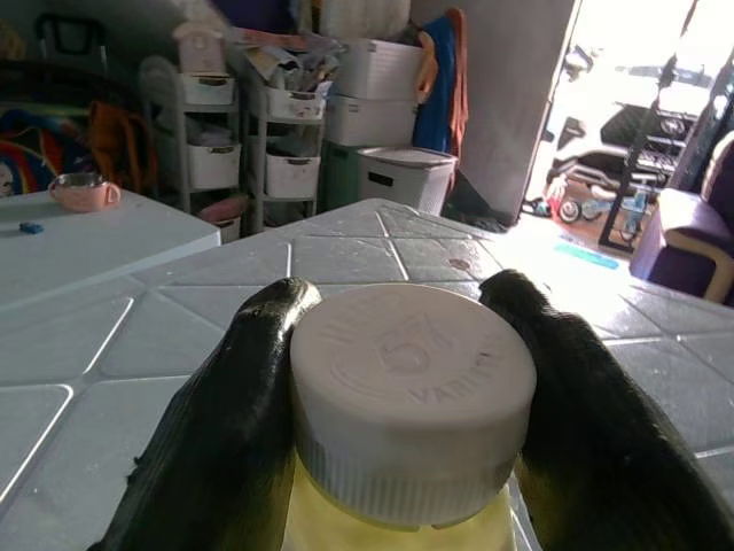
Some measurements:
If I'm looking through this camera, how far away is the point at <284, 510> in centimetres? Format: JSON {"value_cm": 6.9}
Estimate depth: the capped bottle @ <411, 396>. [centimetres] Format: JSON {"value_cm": 6.3}
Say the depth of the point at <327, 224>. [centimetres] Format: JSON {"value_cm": 53.6}
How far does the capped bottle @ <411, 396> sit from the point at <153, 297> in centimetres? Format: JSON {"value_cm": 32.1}
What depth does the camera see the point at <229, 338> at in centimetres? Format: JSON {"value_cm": 7.2}
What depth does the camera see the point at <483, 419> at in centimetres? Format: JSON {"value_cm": 6.1}
